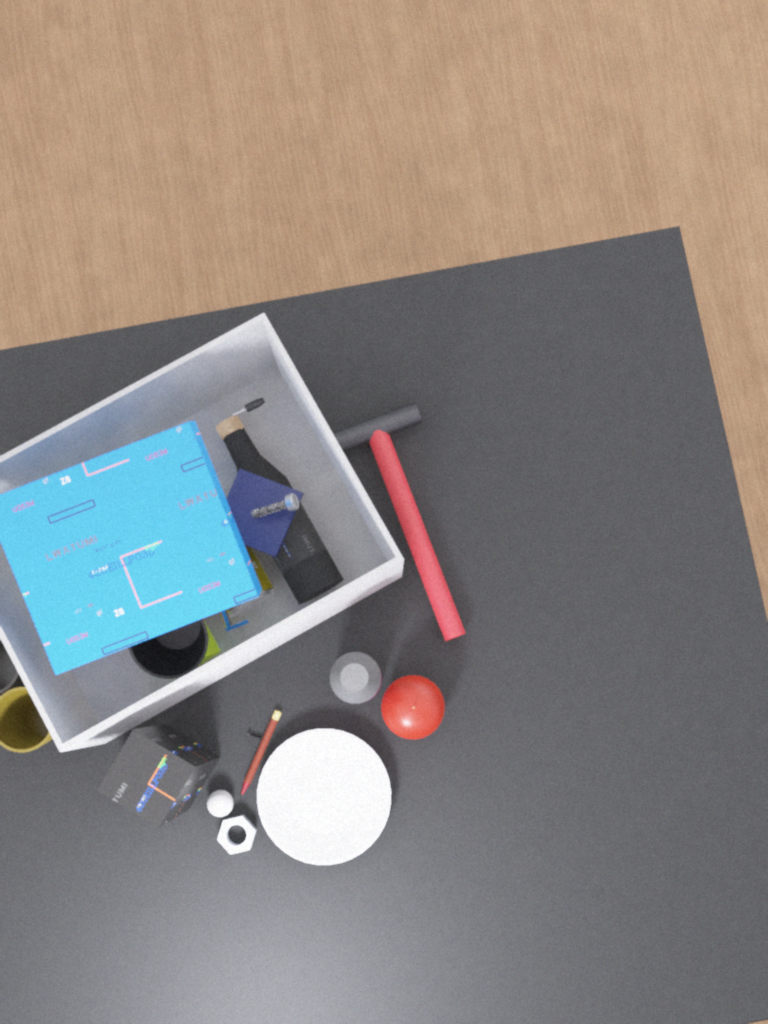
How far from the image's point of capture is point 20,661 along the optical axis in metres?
1.400

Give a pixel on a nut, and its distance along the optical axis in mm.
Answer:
(226,840), 1566 mm

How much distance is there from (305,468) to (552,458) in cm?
29.7

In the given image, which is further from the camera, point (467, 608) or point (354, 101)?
point (354, 101)

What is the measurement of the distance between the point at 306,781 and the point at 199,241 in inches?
52.21

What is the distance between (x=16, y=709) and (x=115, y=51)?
155.9 centimetres

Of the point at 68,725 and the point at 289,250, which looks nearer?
the point at 68,725

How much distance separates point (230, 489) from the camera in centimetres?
156.7

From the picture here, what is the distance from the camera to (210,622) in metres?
1.616

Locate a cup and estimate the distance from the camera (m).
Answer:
(21, 722), 1.579 m

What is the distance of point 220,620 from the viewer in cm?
161.6

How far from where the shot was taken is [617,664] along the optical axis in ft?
5.284

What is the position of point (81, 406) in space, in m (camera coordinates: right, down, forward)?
(-0.366, -0.128, 1.653)

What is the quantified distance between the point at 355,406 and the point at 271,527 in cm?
19.9

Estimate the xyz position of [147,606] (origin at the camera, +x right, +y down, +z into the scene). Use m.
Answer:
(-0.243, 0.097, 1.405)

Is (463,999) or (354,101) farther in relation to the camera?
(354,101)

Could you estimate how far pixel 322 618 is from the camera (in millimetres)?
1576

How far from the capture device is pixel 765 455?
253.6cm

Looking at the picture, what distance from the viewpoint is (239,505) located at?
61.50 inches
